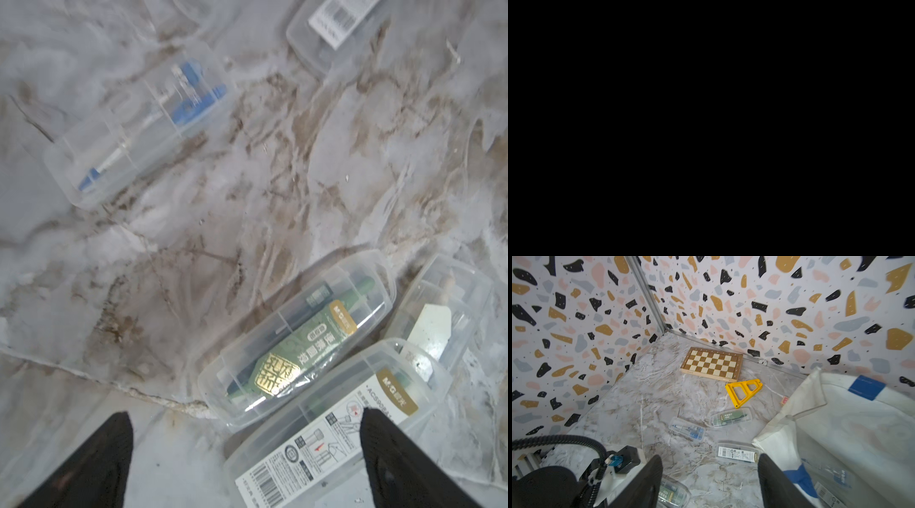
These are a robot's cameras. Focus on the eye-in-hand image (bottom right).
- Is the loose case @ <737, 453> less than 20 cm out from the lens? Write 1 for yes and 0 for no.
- 0
